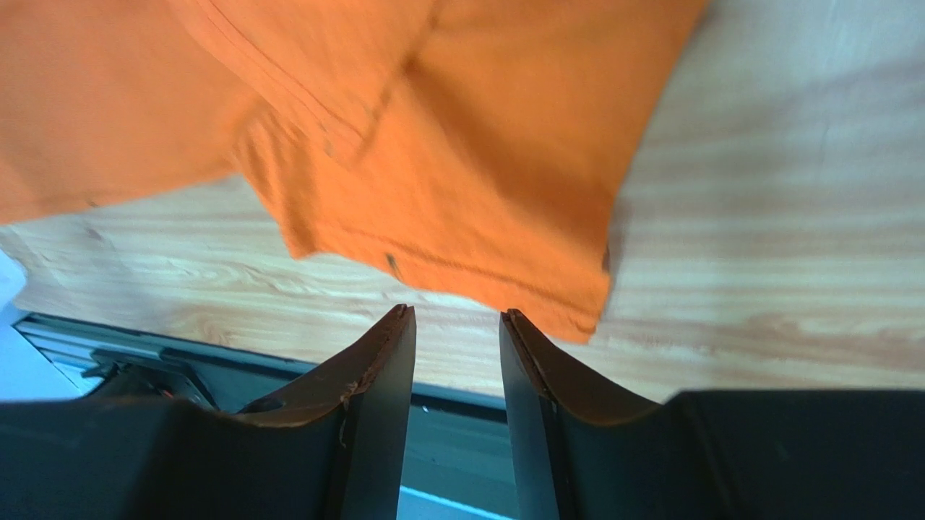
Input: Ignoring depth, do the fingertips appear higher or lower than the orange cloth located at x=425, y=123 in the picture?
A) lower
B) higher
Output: A
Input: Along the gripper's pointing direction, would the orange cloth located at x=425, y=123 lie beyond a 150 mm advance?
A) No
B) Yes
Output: A
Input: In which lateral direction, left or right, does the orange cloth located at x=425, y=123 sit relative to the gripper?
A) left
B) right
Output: A
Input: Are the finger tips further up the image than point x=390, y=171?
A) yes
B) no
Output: B
